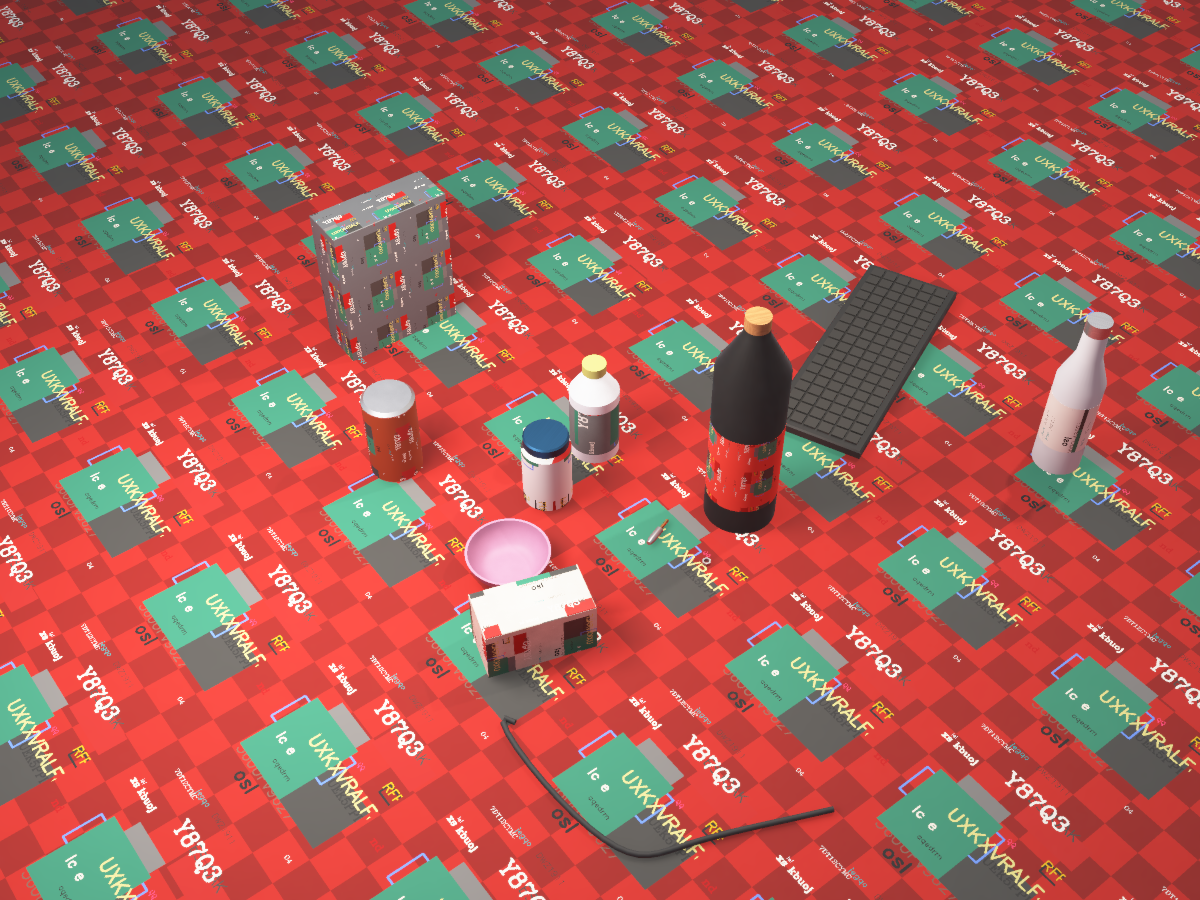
true width of the can @ (392, 430):
6 centimetres
est. length of the can @ (392, 430):
13 centimetres
the bottle @ (594, 412) z-depth:
180 centimetres
width (the bottle @ (594, 412)):
6 centimetres
Euclidean distance the can @ (392, 430) to the bottle @ (594, 412):
25 centimetres
